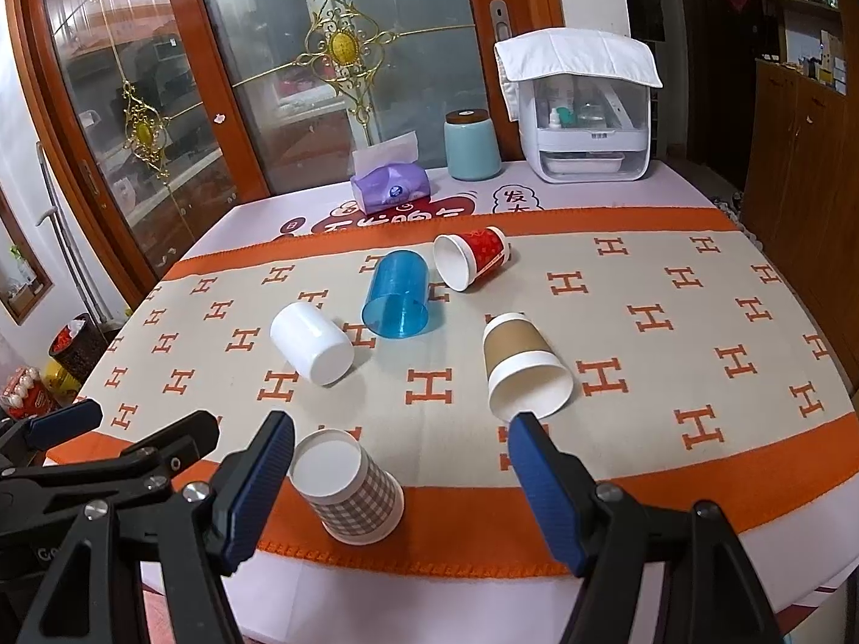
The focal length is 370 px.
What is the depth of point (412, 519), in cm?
26.7
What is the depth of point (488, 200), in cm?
64.0
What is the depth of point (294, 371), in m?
0.42
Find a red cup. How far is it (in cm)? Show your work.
Pixel: (481, 252)
Endpoints: (468, 232), (476, 281)
Size in pixels = sqrt((476 - 468)**2 + (281 - 232)**2) = 50 px
Physical size ~ 5.9 cm
Distance = focal length * physical size / size in pixels = 370 * 5.9 / 50 = 43.7 cm
